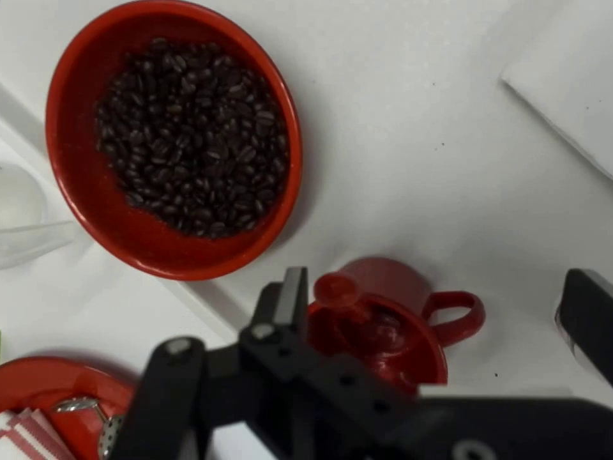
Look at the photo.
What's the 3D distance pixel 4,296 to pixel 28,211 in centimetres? About 9.4 cm apart.
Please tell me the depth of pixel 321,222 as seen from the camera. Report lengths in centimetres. Pixel 321,222 sits about 32.0 cm away.
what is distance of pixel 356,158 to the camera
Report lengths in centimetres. Roughly 30.2 cm.
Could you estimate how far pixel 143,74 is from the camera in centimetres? That's 30.3 cm.
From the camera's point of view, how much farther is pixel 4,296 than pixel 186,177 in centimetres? Just about 9.1 cm.
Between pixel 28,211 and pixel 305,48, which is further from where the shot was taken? Pixel 28,211, by depth.
